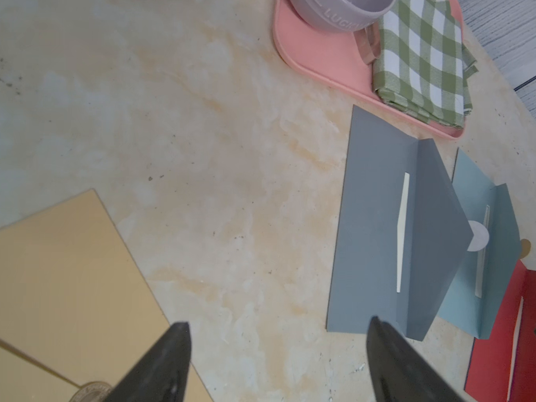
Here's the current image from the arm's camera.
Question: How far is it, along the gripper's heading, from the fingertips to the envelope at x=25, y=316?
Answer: 3.9 centimetres.

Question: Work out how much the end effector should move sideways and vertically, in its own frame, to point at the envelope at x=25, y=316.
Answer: Left 14.2 centimetres and down 4.4 centimetres.

